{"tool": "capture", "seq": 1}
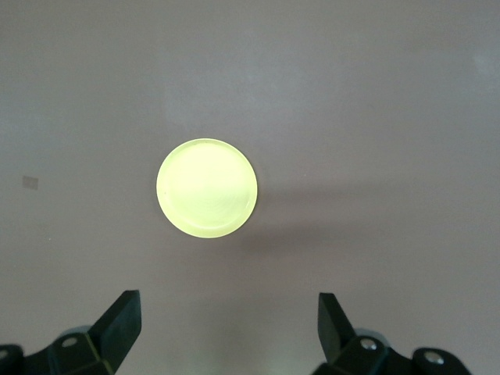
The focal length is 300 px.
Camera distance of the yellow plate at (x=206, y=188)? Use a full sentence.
The camera's distance to the yellow plate at (x=206, y=188) comes out to 566mm.
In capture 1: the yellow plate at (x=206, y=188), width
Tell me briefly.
The yellow plate at (x=206, y=188) has a width of 188mm.
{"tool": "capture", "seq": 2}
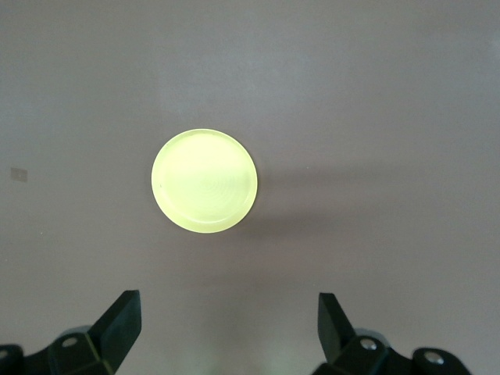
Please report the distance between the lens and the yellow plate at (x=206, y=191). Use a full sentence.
In this image, the depth of the yellow plate at (x=206, y=191) is roughly 543mm.
